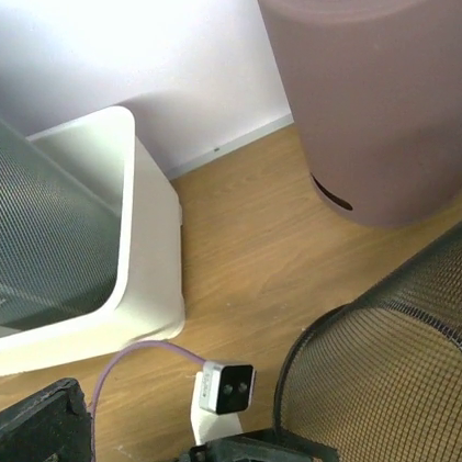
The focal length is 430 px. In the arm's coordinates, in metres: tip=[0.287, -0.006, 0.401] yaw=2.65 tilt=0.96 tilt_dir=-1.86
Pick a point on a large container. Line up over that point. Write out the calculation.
Large container: at (380, 64)
Where the gripper would land: (399, 452)
Offset right in the picture ~ 0.031 m, ignoring height (the point only appears left of the landing spot because of the viewpoint)
Offset up in the picture ~ 0.266 m
Picture right, in the arm's axes = (cos(yaw), sin(yaw)) = (cos(2.65), sin(2.65)) = (-0.882, 0.472)
Picture up, in the arm's axes = (-sin(yaw), cos(yaw)) = (-0.472, -0.882)
Move = offset right * picture right + offset up * picture up = 0.031 * (-0.882, 0.472) + 0.266 * (-0.472, -0.882) = (-0.153, -0.220) m
Goal = tip + move = (0.287, -0.006) + (-0.153, -0.220) = (0.134, -0.226) m
Distance to move = sqrt((-0.153)**2 + (-0.220)**2) = 0.268 m
Lined up before the move (within 0.02 m)? 0.268 >= 0.02, so no
